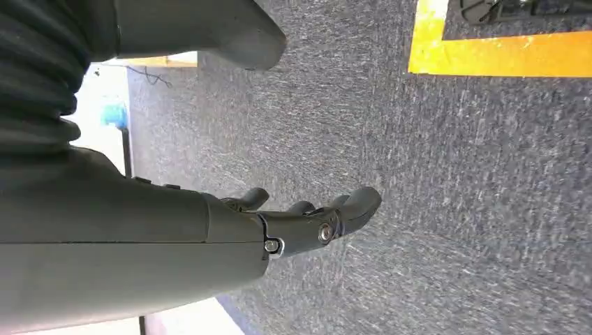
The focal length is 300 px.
Q: The surface at 391,239 is it farther from camera than the grey carpet @ 454,209?
A: yes
Q: Based on this photo, what's the distance between the grey carpet @ 454,209 and the surface at 363,310? Use a full sentence.
A: Measured in 3D, the distance from the grey carpet @ 454,209 to the surface at 363,310 is 390 mm.
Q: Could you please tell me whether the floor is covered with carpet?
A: Yes, it is.
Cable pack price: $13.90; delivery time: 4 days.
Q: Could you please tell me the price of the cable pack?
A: $13.90
Q: In terms of distance to the camera, which is greater: the surface at 272,158 or the surface at 470,230? Use a full sentence.
A: As for the surface at 272,158 and the surface at 470,230, the farther away is the surface at 272,158.
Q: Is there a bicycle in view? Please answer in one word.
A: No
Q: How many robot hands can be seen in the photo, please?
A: One
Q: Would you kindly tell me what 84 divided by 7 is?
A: 84 divided by 7 is 12.
Q: What's the camera's distance to the surface at 363,310? Use a full sentence.
A: The estimated depth of the surface at 363,310 from the camera is 794 mm.
